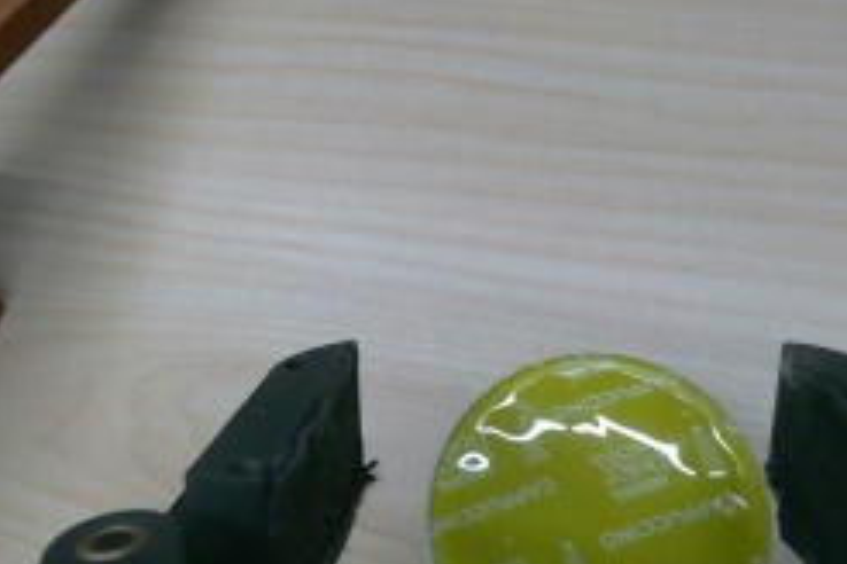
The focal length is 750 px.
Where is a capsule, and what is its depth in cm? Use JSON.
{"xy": [600, 527], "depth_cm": 10.8}
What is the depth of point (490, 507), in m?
0.092
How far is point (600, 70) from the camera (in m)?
0.203
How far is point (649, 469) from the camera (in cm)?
10.4
